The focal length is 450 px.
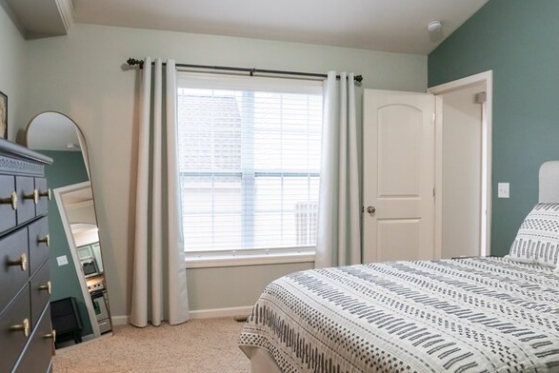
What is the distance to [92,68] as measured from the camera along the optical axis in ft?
11.3

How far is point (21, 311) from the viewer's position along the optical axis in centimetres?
122

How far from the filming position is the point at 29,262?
133 centimetres

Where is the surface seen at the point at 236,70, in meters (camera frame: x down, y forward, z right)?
(-0.95, 3.67, -0.35)

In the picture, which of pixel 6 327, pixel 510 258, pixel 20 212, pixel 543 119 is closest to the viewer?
pixel 6 327

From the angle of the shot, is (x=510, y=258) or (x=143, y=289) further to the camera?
(x=143, y=289)

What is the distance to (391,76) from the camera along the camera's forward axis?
4164 millimetres

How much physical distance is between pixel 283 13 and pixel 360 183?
1.57 meters

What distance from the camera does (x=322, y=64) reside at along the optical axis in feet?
13.0

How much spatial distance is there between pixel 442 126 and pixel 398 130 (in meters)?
0.48

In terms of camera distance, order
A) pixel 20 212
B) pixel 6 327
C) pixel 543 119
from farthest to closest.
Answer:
pixel 543 119, pixel 20 212, pixel 6 327

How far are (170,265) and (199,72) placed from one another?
5.07 feet

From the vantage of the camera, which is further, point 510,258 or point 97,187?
point 97,187

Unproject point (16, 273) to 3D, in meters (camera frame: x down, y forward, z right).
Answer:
(0.23, 1.16, -0.68)

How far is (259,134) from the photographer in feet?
12.5

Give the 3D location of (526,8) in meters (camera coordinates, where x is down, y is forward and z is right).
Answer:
(-1.27, 3.17, 1.76)

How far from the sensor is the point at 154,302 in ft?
11.3

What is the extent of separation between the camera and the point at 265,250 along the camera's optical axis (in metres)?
3.84

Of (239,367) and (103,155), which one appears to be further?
(103,155)

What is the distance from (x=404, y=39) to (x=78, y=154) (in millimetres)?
2883

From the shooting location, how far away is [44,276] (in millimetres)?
1612

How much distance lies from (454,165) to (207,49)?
2.54 m

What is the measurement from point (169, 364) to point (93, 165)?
5.39 ft
